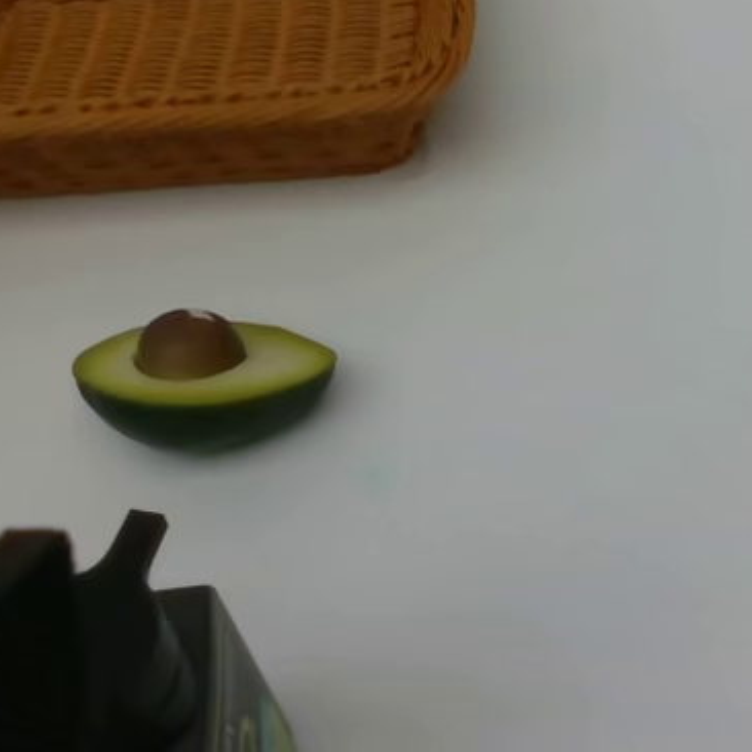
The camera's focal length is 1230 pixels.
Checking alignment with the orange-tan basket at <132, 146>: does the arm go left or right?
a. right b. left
b
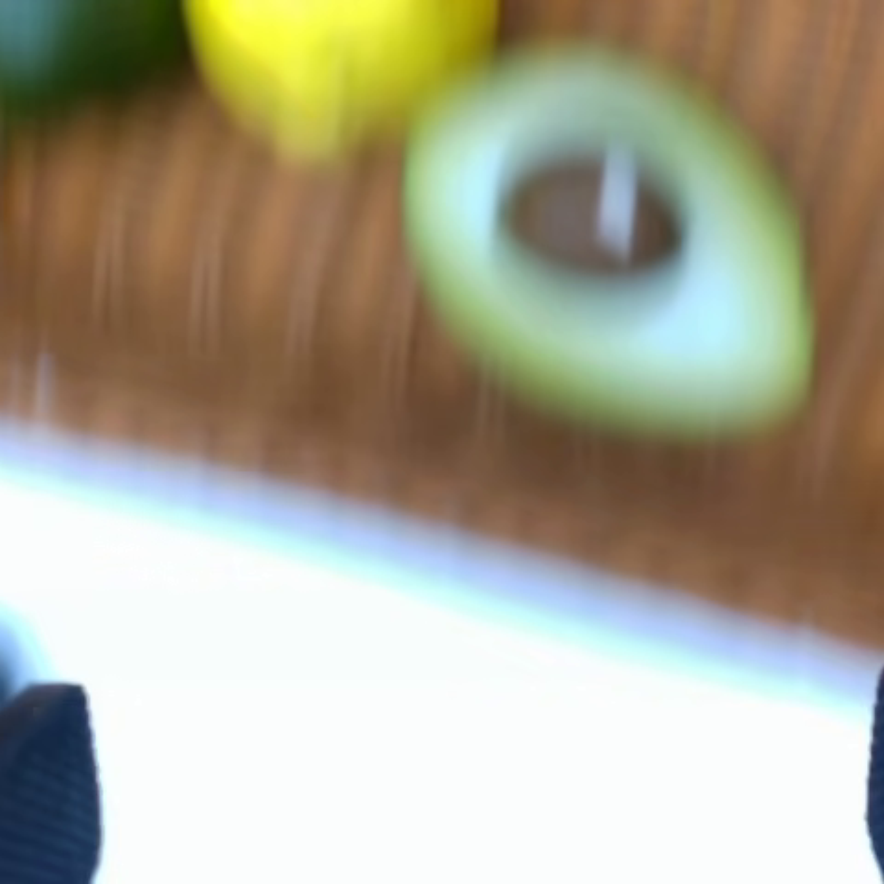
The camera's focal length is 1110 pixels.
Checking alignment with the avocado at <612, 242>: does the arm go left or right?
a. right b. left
a
